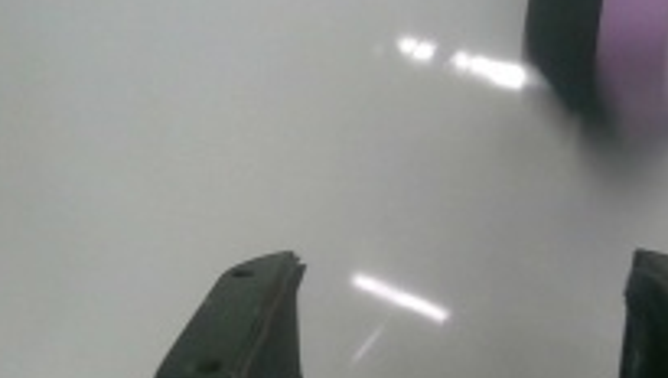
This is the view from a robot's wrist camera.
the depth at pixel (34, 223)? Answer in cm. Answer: I'd say 28.0 cm.
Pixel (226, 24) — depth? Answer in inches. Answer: The depth is 9.8 in.
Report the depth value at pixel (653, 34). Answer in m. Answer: 0.142 m from the camera.
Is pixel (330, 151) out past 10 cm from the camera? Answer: yes
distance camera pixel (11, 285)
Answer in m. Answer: 0.280 m or so.
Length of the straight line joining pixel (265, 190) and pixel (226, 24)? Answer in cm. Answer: Roughly 6.2 cm.
